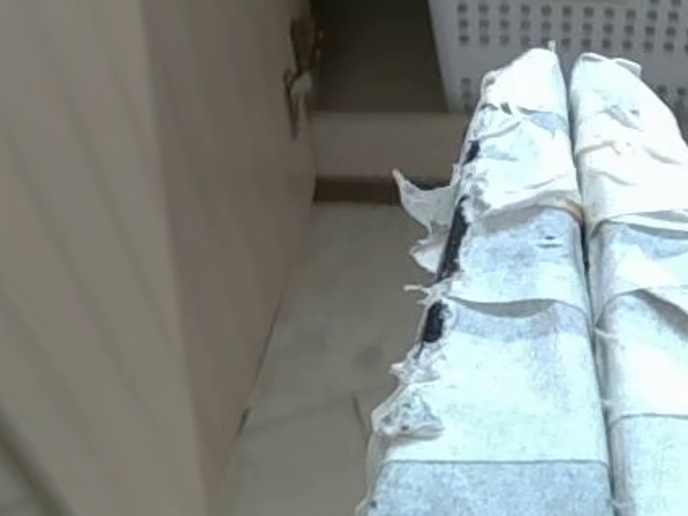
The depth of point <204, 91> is 67.0 cm.
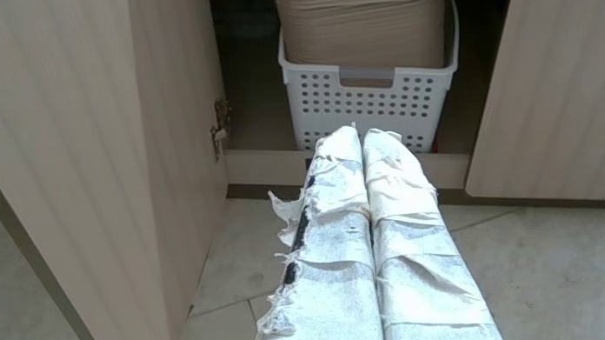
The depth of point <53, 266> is 42.0 cm.
